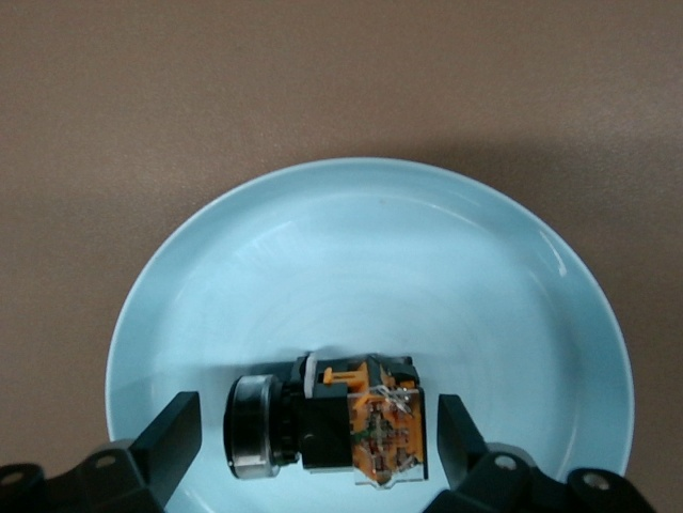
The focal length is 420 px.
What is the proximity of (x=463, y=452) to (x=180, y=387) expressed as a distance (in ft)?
0.351

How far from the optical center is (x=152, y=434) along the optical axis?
120 mm

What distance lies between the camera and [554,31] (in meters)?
0.138

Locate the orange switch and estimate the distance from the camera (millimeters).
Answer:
[342, 429], 135 millimeters

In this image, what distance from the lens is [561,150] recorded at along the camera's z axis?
0.145 meters

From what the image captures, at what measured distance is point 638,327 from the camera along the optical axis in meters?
0.154

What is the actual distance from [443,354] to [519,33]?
0.115 m

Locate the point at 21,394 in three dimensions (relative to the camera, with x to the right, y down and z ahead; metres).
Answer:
(-0.136, 0.056, 0.173)

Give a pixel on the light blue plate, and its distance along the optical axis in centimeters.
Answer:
(372, 257), 14.8 centimeters

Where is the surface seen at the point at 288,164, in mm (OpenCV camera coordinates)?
(-21, -35, 151)

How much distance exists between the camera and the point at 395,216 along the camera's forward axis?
14.2cm

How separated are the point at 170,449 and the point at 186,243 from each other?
6.6cm

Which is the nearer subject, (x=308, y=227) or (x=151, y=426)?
(x=151, y=426)

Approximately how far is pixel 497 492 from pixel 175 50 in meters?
0.167

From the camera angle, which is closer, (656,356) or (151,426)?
(151,426)

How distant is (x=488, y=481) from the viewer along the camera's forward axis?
0.324ft

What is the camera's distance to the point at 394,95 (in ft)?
0.474

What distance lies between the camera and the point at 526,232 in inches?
5.26

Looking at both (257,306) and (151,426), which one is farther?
(257,306)
